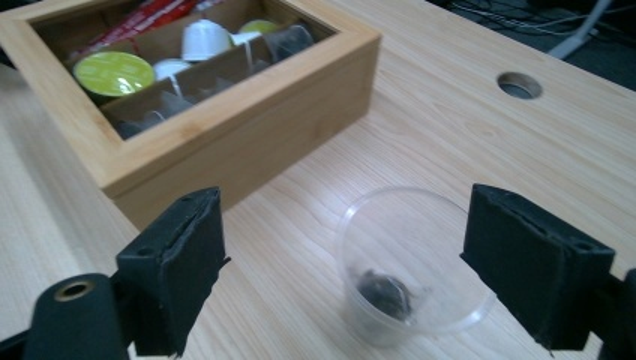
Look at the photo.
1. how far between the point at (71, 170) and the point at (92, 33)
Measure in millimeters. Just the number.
134
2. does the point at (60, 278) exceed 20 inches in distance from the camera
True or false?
false
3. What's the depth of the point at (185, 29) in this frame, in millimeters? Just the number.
294
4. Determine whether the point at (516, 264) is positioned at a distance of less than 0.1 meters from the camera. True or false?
true
